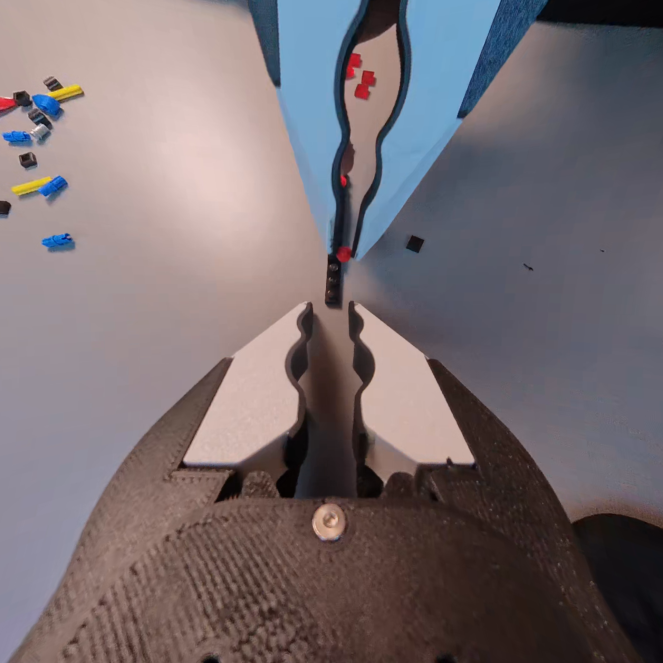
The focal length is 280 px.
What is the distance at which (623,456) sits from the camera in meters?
0.137

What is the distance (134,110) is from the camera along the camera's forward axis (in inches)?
7.53

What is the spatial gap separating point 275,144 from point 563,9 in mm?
233

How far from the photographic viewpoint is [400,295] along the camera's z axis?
159 mm

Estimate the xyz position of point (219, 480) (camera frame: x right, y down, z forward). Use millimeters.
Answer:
(-24, 32, 60)

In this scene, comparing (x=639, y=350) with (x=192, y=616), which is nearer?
(x=192, y=616)

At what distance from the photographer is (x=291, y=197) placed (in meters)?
0.175

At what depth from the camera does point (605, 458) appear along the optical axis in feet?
0.449

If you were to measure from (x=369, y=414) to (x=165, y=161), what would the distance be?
20.7 cm

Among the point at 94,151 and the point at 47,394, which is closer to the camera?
the point at 47,394

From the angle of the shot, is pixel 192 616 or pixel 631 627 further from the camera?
pixel 631 627

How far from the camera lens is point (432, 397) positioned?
81 mm

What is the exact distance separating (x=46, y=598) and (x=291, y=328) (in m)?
0.166

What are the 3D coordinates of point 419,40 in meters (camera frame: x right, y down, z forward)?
(0.026, -0.085, 0.082)

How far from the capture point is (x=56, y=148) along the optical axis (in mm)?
184

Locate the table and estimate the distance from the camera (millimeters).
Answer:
(179,323), 156 millimeters

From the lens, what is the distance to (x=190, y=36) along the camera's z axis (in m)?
0.207

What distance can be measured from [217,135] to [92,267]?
11.6 cm
